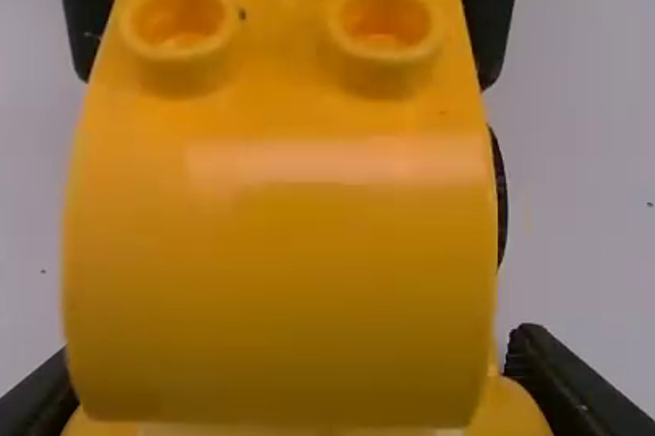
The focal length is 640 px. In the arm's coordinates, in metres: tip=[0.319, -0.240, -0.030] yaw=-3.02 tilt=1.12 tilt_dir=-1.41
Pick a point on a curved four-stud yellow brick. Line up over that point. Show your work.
Curved four-stud yellow brick: at (282, 260)
Going straight down, the gripper lands at: (307, 367)
Offset right in the picture ≈ 0.003 m
Offset up in the picture ≈ -0.009 m, after correcting for the viewing angle (in raw pixels, the point is above the landing spot)
Picture right, in the arm's axes = (cos(yaw), sin(yaw)) = (cos(-3.02), sin(-3.02)) = (-0.993, -0.121)
Picture up, in the arm's axes = (-sin(yaw), cos(yaw)) = (0.121, -0.993)
Move = offset right × picture right + offset up × picture up = 0.003 × (-0.993, -0.121) + (-0.009) × (0.121, -0.993) = (-0.004, 0.009) m
New position = tip + move = (0.319, -0.240) + (-0.004, 0.009) = (0.315, -0.231) m
Distance to move = √((-0.004)² + 0.009²) = 0.010 m
Lined up before moving (within 0.02 m)? 0.010 < 0.02, so yes
